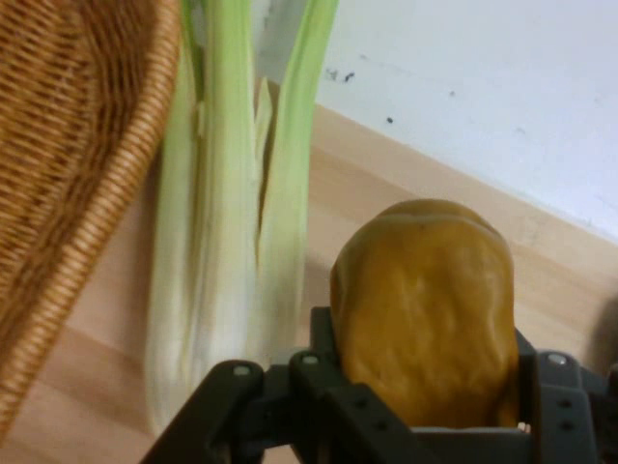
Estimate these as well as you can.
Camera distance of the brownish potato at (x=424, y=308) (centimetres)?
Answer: Approximately 13.9 cm.
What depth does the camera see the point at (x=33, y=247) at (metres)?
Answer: Approximately 0.244 m.
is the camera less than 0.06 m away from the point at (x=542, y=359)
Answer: No.
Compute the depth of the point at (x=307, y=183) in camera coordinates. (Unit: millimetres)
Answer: Approximately 249 mm.
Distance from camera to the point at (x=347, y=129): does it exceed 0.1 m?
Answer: Yes.
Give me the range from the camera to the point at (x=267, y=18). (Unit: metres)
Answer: Approximately 0.281 m.
